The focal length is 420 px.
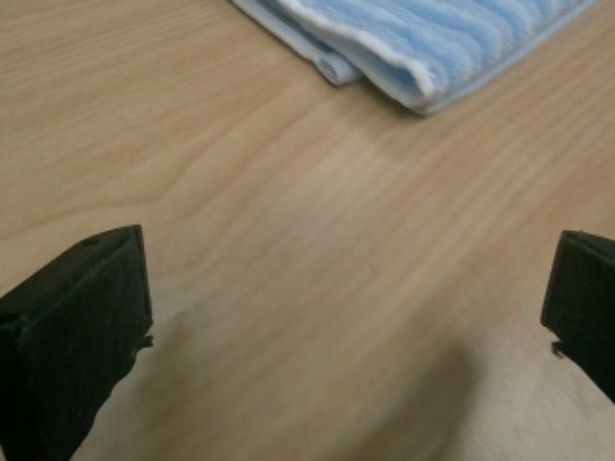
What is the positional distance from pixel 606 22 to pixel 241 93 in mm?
173

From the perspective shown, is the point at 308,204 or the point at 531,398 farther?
the point at 308,204

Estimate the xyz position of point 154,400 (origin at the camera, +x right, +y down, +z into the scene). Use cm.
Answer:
(-3.7, 4.1, 10.0)

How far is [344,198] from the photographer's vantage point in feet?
0.429

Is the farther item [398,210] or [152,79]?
[152,79]

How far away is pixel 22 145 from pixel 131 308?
9.0cm

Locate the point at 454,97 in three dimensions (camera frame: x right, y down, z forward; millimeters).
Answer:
(57, -52, 160)

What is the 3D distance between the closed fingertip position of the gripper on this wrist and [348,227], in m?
0.015

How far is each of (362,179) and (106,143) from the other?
8.4 centimetres

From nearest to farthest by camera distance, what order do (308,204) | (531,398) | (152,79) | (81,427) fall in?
(81,427) < (531,398) < (308,204) < (152,79)

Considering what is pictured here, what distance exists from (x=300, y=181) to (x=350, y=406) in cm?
6.8

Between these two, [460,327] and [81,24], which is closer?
[460,327]

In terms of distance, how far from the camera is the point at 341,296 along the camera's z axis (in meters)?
0.115

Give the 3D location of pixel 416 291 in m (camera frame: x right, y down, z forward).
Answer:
(0.030, 0.017, 0.117)

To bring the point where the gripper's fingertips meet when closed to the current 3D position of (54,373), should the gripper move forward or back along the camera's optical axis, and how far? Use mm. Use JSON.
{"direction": "back", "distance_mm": 53}

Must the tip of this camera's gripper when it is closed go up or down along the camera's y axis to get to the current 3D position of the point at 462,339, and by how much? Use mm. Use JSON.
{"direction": "down", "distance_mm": 21}

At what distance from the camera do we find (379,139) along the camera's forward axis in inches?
5.68

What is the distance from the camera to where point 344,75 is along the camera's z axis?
0.158 metres

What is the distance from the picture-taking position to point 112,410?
0.321 ft

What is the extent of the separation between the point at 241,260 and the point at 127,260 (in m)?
0.044

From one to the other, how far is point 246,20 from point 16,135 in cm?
9.7

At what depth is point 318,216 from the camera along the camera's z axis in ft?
0.418

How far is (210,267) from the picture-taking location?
0.116 m

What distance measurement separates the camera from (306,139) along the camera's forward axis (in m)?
0.142

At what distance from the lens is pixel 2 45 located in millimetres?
154

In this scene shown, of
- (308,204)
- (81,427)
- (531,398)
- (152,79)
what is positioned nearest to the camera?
(81,427)

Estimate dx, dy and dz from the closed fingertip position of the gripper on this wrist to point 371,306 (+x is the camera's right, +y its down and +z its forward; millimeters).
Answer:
(8, 13, 0)
